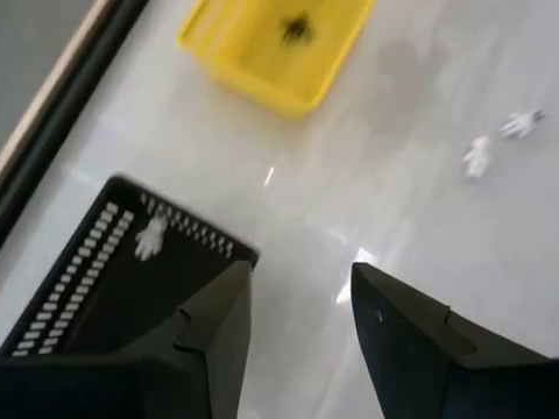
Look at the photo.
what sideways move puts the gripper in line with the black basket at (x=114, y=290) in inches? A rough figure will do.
Left 5 inches
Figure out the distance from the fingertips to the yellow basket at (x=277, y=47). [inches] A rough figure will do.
Approx. 11 inches
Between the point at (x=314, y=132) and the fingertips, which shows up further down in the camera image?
The fingertips
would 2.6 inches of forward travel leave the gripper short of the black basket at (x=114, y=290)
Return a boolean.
True
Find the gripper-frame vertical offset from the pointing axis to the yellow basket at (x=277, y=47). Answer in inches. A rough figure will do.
Up 3 inches
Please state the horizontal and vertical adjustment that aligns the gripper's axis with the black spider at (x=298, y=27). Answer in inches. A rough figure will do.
Right 1 inch, up 4 inches
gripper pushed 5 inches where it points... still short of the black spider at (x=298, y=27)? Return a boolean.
True
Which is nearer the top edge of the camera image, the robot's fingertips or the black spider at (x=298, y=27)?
The black spider at (x=298, y=27)
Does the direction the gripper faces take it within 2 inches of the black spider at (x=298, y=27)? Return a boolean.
False
